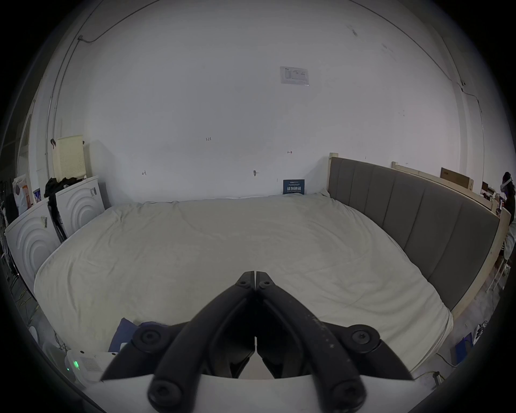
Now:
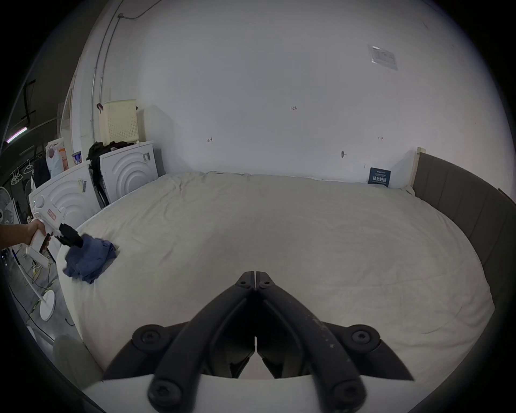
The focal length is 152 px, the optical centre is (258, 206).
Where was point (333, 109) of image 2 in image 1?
[242, 134]
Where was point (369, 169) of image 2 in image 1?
[281, 181]
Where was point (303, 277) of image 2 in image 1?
[190, 276]
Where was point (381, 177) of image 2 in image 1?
[295, 186]
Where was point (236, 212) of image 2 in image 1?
[157, 235]
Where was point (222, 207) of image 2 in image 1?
[148, 233]
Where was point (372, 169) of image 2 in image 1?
[285, 181]
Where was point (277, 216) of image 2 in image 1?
[185, 235]
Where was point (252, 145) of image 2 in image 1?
[178, 175]
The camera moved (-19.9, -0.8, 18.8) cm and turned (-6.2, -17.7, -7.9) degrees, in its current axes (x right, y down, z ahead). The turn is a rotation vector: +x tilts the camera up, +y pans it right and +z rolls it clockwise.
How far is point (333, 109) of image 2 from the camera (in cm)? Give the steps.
Same point in image 1: (242, 134)
Lens distortion: too large to triangulate
Estimated depth ≈ 77.1 cm
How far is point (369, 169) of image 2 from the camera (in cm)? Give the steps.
Same point in image 1: (281, 181)
Lens distortion: too large to triangulate
Estimated depth ≈ 86.0 cm
